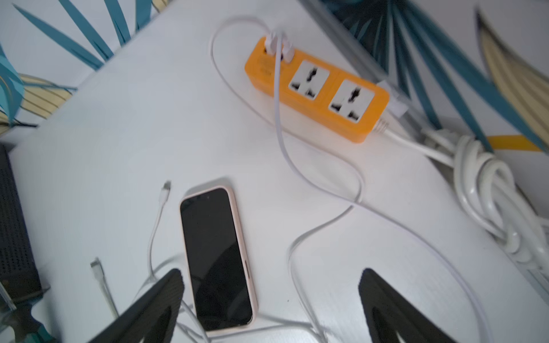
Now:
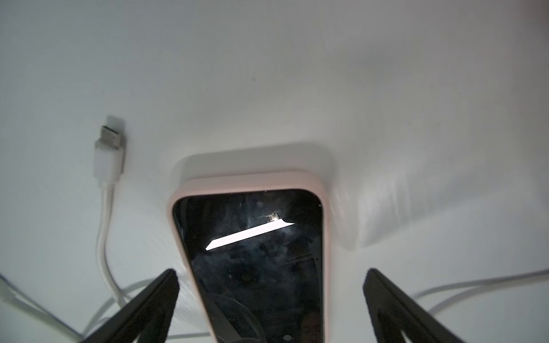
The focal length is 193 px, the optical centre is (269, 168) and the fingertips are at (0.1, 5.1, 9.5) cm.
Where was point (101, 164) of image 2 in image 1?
[162, 193]
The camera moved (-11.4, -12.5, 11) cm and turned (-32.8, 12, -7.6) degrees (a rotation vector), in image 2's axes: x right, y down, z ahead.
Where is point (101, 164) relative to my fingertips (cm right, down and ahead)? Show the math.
Same point in image 1: (162, 193)
Lens distortion: small
Without the rotation = (162, 193) rotated by (32.8, -12, 7.6) degrees = (86, 46)
Shift in y = 46 - 164 = -118 px
Pixels from centre = 46 - 168 = -122 px
Depth = (focal length · move down - pixels from centre · move ahead) / shift = (193 · (-12.5) - (-122) · 11) / (-118) = (-2412.5 - (-1342)) / (-118) = -1070.5 / (-118) = 9.1 cm
Right of the camera = (x - centre x) · depth / focal length = (101 - 269) · 9.1 / 193 = -7.9 cm
Down from the camera = (y - centre y) · depth / focal length = (164 - 168) · 9.1 / 193 = -0.2 cm
From the fingertips = (right, down, depth) - fingertips = (-7.9, -0.2, 9.1) - (0.1, 5.1, 9.5) = (-8.0, -5.3, -0.4) cm
Between the fingers? no
